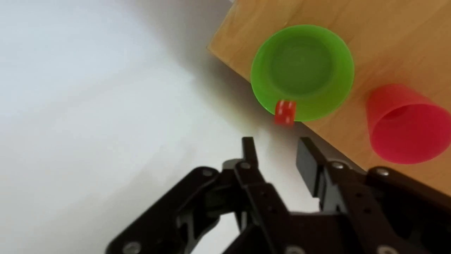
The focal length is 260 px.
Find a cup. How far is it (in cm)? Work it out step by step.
Pixel: (409, 122)
Edge pixels: (408, 87), (408, 163)
Size in pixels = 163 − 87 = 76 px
Actual size ≈ 8.8 cm
Depth = focal length × actual size ÷ size in pixels = 260 × 8.8 ÷ 76 = 30.1 cm
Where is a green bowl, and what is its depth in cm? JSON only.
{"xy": [303, 64], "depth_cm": 34.3}
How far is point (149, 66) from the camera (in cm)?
36.8
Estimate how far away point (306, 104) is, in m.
0.352
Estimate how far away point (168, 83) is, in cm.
36.7
